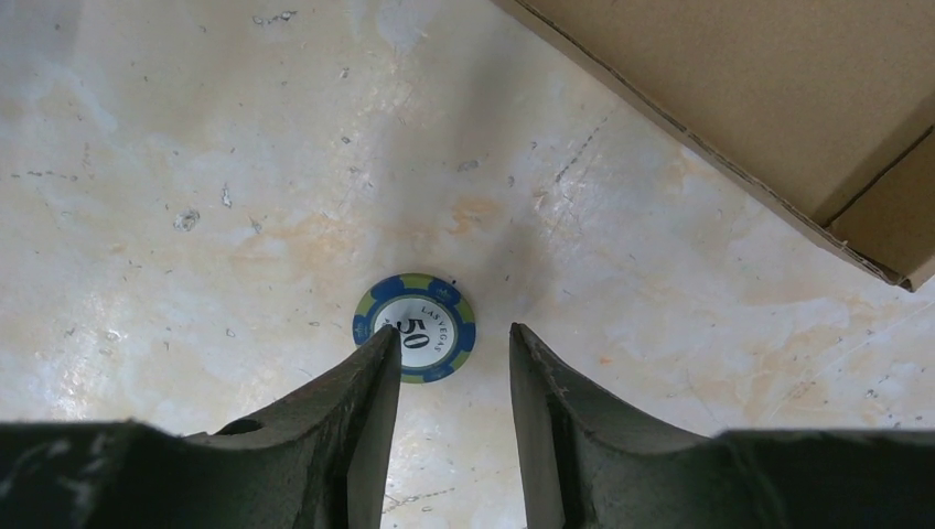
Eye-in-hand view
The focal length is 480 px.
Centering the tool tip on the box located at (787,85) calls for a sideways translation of 0.090 m right.
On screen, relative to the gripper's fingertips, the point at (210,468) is lower.
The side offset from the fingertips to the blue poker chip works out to 0.013 m left.
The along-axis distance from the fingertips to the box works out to 0.038 m.
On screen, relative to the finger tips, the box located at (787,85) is higher.
